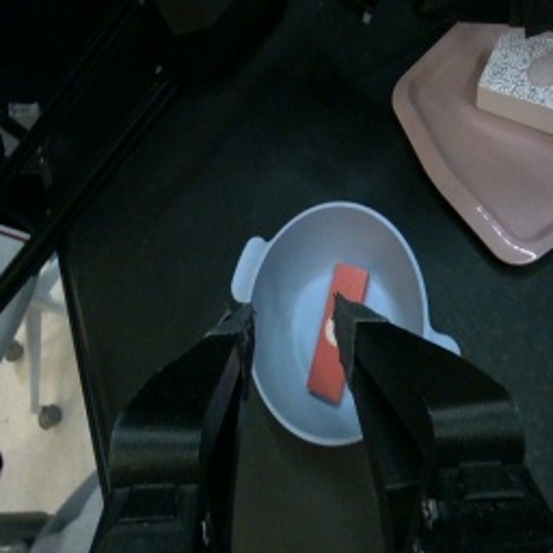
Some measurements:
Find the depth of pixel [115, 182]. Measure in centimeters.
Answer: roughly 43.7 cm
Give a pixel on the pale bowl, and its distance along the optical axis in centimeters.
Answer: [411, 262], 20.5 cm
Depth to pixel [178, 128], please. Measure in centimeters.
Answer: roughly 41.5 cm
